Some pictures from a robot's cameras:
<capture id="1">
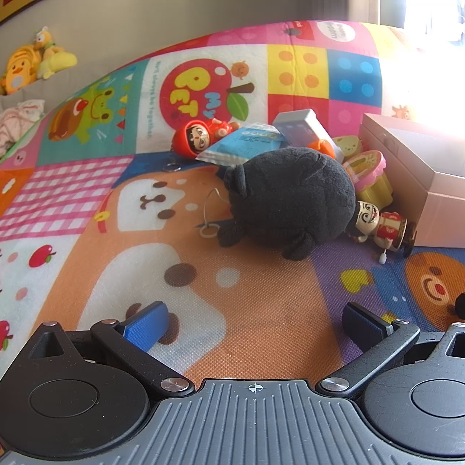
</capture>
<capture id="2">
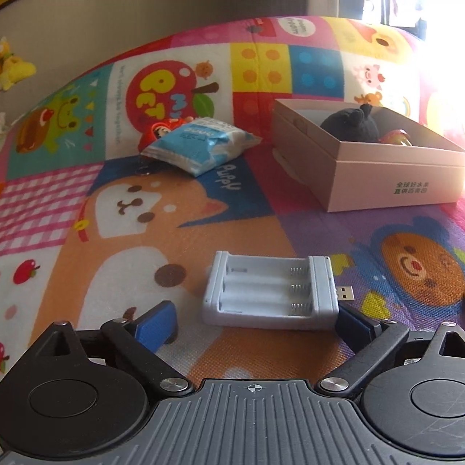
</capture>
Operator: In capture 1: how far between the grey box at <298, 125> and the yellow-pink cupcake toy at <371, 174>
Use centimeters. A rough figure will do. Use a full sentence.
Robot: In the real scene, the grey box at <298, 125> and the yellow-pink cupcake toy at <371, 174> are separated by 9 cm, point to point.
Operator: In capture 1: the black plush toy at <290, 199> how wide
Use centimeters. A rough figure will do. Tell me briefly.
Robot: The black plush toy at <290, 199> is roughly 8 cm across.
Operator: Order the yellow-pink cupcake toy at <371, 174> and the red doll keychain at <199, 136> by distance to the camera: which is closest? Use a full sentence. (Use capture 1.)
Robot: Comparing how far the yellow-pink cupcake toy at <371, 174> and the red doll keychain at <199, 136> are from the camera, the nearer is the yellow-pink cupcake toy.
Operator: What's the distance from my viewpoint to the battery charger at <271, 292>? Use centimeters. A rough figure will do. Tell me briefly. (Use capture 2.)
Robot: The depth of the battery charger at <271, 292> is 16 cm.
